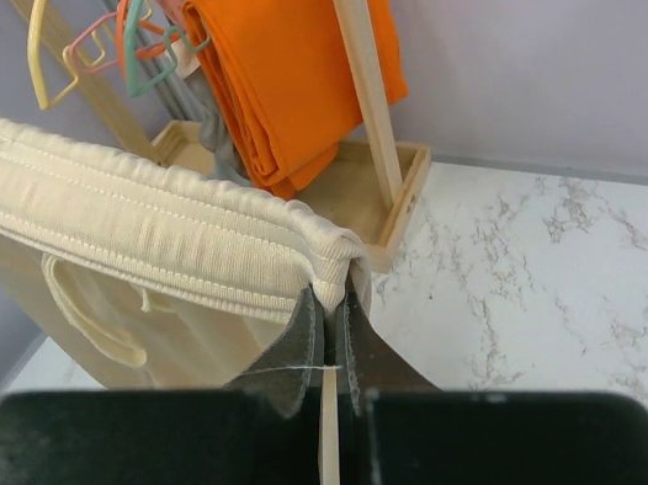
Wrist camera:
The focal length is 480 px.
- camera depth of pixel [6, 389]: 79.5 cm
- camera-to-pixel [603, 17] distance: 58.8 cm
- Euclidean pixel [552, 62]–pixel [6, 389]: 98.0 cm
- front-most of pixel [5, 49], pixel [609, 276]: pixel [609, 276]
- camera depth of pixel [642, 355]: 56.2 cm
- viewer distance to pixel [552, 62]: 65.6 cm
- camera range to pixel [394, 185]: 72.2 cm
